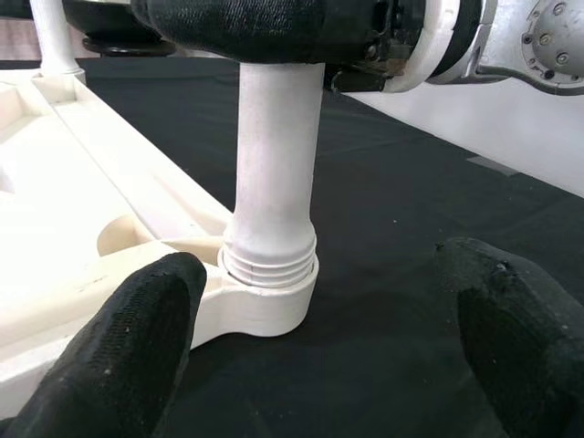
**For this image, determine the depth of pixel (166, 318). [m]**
It's roughly 0.07 metres from the lens.

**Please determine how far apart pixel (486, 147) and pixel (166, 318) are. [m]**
They're about 0.55 metres apart.

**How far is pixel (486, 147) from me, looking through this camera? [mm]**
It's about 520 millimetres away.

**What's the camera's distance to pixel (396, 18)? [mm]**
It's roughly 133 millimetres from the lens.

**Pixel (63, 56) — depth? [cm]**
Looks like 47 centimetres.

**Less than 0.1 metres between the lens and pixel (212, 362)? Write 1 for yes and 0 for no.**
0

